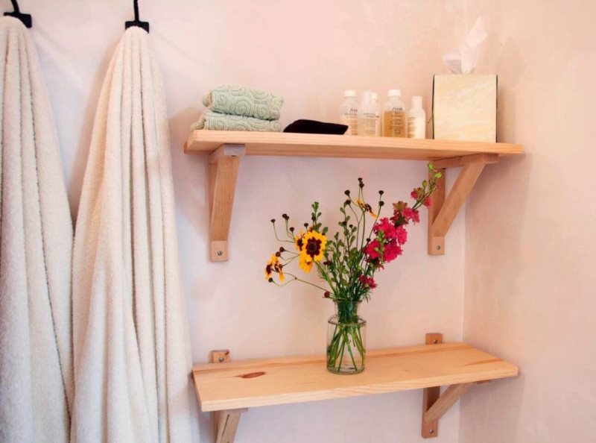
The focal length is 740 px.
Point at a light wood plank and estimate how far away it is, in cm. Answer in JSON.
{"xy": [342, 145], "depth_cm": 130.3}
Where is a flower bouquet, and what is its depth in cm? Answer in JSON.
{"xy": [348, 262], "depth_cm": 138.6}
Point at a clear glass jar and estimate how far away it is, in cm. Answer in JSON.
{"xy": [346, 339], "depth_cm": 138.5}
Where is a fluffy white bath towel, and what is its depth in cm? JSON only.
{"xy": [130, 266], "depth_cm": 131.5}
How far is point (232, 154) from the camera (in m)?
1.26
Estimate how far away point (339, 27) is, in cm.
150.3
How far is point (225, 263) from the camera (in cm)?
145.2
